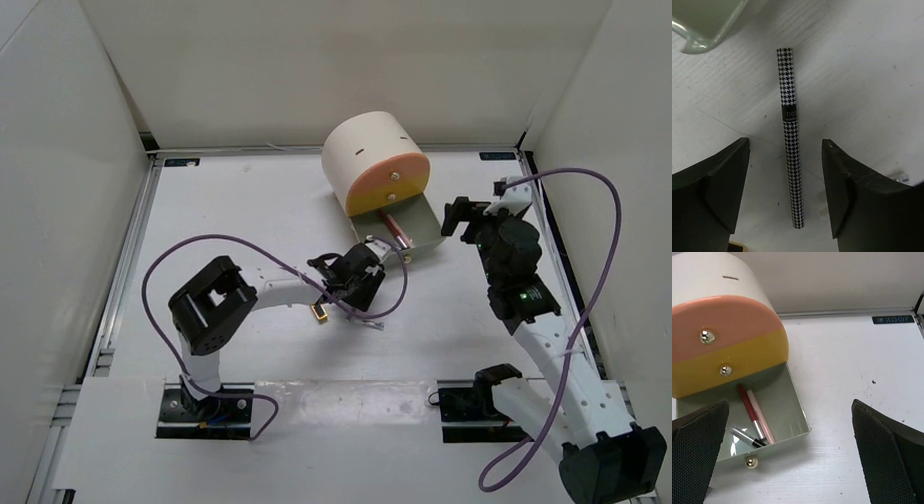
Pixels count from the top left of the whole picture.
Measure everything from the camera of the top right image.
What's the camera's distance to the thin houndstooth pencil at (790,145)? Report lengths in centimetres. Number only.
15.2
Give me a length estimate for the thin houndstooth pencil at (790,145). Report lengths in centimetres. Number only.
13.3
